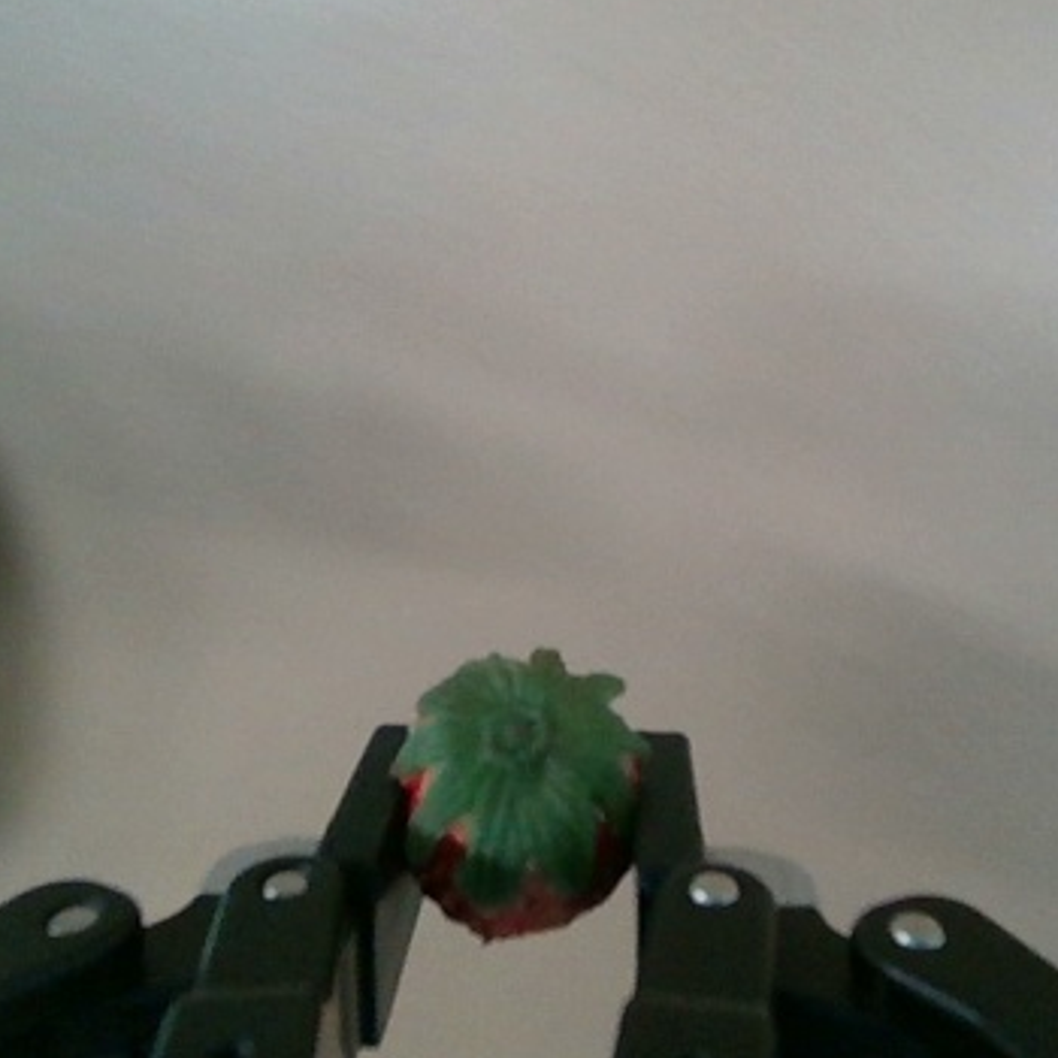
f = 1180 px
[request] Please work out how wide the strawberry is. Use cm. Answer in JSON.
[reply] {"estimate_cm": 2.7}
